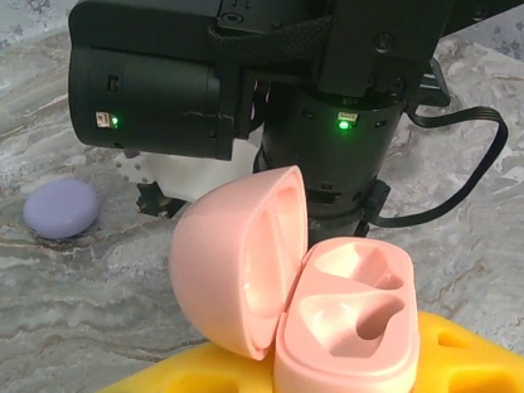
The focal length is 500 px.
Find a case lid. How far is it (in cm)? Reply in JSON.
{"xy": [239, 244], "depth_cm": 6.0}
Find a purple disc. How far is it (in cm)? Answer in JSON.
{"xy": [63, 207], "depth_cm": 35.3}
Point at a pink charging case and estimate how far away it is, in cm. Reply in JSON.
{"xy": [334, 305], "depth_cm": 6.9}
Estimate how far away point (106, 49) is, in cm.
17.2
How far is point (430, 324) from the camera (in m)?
0.075
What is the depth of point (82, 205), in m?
0.357
